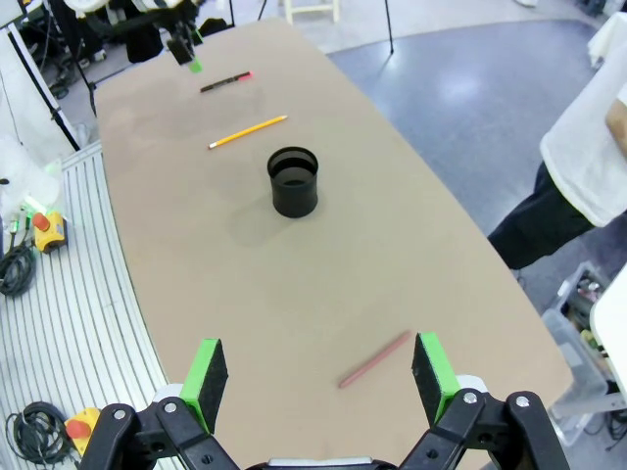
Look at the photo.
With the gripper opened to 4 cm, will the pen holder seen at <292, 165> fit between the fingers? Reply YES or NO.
NO.
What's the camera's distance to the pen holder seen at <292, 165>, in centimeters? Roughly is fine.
About 61 cm.
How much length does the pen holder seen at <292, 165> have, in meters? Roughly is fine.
About 0.12 m.
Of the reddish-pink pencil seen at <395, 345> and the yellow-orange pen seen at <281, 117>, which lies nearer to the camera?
The reddish-pink pencil.
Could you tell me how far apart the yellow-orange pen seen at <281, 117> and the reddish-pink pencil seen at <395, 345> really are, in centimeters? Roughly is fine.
About 51 cm.
